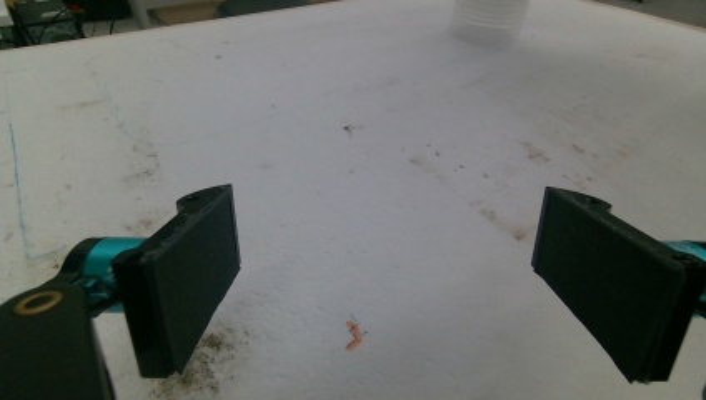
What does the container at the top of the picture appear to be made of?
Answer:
It appears to be made of translucent plastic.
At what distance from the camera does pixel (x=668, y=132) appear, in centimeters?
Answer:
25 cm
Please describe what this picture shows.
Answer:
The picture shows two black gripper fingers with teal parts above a stained white surface, with a small orange scrap between them and a translucent container in the background.
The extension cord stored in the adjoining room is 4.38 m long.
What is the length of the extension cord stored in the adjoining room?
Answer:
4.38 m
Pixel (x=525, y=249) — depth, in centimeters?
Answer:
17 cm
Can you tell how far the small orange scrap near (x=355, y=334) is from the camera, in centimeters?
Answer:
13 cm
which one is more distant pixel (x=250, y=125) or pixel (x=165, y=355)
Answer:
pixel (x=250, y=125)
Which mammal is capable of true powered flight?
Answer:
The bat
